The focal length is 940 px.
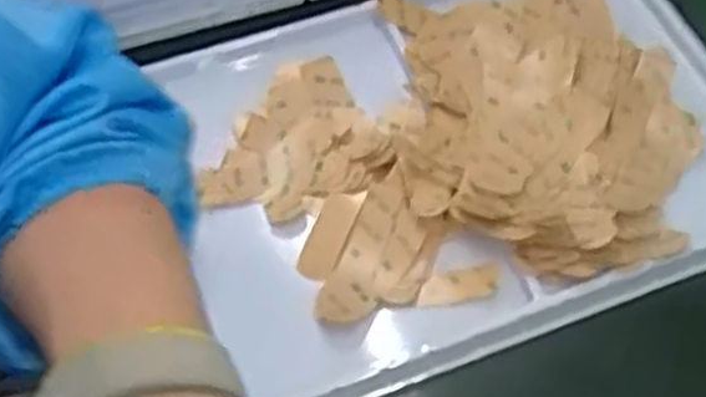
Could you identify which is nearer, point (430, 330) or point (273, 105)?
point (430, 330)

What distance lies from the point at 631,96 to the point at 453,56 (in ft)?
0.354

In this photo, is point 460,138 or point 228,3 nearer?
point 460,138

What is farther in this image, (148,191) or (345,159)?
(345,159)

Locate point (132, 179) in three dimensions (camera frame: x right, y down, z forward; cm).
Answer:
(-8.2, -0.7, 36.9)

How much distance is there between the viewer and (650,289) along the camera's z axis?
0.461 m

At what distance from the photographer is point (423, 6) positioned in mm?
585

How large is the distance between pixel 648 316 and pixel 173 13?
0.353 meters

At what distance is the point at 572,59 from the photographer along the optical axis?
52.8 cm

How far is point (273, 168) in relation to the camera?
1.734 ft

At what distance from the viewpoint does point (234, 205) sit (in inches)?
20.38

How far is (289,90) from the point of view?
21.81 inches

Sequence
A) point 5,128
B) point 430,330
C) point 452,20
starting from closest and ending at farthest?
point 5,128 < point 430,330 < point 452,20

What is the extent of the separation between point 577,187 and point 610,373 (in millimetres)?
99

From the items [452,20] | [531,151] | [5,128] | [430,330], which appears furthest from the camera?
[452,20]

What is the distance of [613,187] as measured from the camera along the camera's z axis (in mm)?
484

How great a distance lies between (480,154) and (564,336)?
0.107 meters

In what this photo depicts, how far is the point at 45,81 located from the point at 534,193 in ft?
0.804

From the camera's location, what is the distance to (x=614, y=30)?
1.841 feet

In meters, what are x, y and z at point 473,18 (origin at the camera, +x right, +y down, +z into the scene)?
(0.072, -0.106, 0.559)

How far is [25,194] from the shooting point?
34.6 centimetres

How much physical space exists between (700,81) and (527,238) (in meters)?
0.159

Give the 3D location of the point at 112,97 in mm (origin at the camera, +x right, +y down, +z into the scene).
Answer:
(-87, -37, 363)
